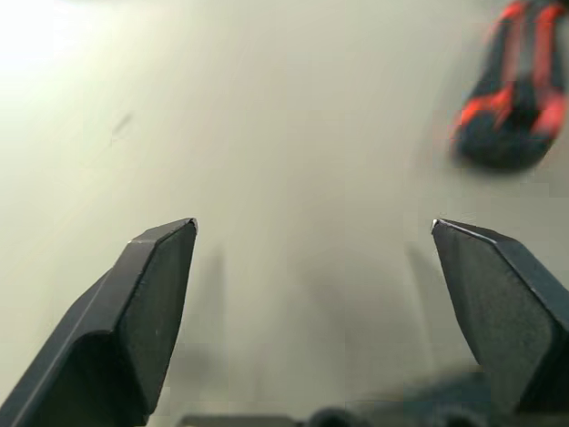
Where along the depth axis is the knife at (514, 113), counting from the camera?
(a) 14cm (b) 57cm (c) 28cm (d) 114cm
a
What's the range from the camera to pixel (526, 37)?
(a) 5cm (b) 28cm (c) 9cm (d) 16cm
d
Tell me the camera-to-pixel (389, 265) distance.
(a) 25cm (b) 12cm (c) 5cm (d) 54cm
b
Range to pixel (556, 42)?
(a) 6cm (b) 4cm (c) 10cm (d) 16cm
d
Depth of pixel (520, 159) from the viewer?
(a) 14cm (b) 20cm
a
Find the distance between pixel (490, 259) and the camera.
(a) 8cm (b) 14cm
a
